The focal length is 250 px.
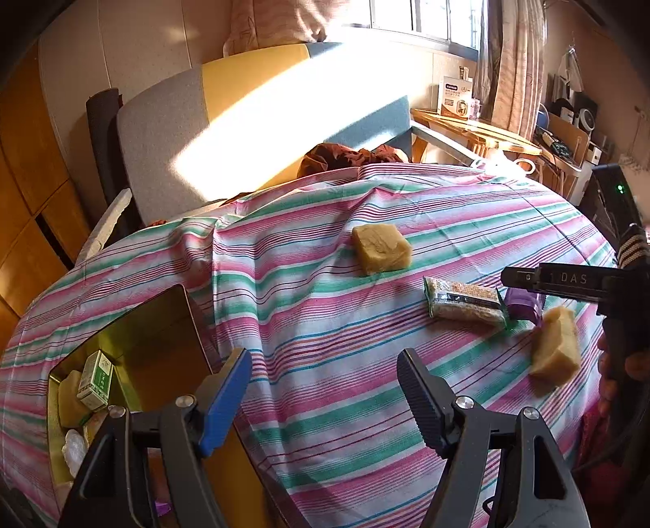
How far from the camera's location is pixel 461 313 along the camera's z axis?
23.4 centimetres

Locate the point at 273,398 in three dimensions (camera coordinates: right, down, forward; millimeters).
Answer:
(-45, 103, 208)

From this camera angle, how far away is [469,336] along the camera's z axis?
23.2 centimetres

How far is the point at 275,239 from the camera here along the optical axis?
34.8 centimetres

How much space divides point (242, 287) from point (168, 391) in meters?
0.15

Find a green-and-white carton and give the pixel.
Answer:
(96, 380)

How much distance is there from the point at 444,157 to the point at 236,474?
163.7cm

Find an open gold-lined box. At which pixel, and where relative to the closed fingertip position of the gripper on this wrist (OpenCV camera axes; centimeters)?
(163, 325), offset (-18.9, 1.4, 11.9)

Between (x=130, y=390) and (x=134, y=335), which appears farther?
(x=134, y=335)

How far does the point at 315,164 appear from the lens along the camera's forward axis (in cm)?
57.2

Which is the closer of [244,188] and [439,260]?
[439,260]

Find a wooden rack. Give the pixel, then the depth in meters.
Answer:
(475, 130), 0.759 meters

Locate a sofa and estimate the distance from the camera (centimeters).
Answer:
[244,134], 71.7 centimeters

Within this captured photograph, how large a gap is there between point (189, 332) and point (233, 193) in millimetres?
732

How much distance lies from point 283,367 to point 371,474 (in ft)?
0.41

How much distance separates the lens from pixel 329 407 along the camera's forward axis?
19.6 cm

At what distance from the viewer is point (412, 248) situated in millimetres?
327

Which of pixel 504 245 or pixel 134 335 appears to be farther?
pixel 504 245

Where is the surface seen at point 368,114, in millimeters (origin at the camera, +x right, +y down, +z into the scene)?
(166, -627, 755)

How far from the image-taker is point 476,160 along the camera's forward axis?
0.58 metres

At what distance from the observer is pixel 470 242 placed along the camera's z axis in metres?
0.33
